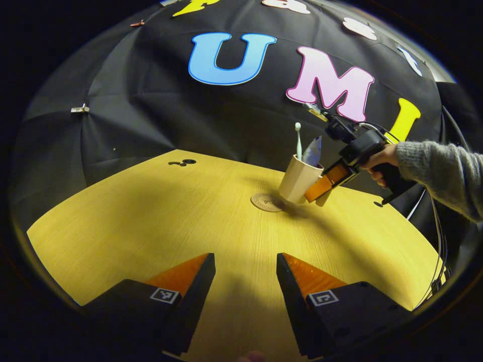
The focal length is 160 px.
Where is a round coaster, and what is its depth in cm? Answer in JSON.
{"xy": [266, 201], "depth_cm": 41.6}
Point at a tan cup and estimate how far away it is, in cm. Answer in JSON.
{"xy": [302, 175], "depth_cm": 31.5}
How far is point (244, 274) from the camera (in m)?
0.201
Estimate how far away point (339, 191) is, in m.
0.615
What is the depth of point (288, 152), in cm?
62.9
